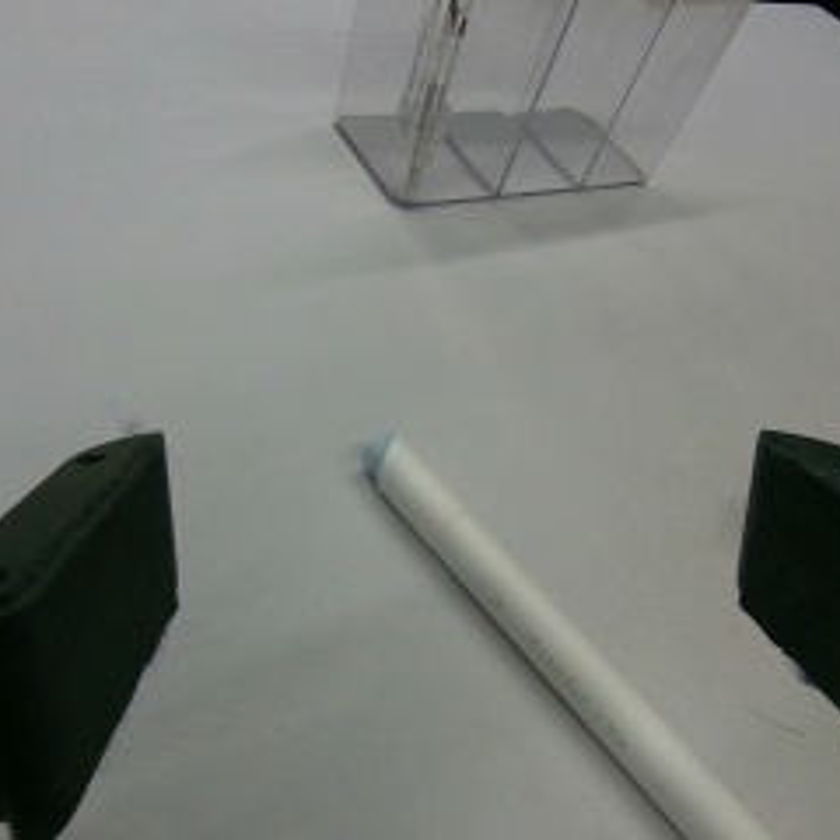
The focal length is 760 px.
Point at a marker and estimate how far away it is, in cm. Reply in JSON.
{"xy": [670, 775], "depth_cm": 14.9}
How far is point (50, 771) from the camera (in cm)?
6.8
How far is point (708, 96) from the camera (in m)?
0.41
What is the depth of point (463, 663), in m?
0.16
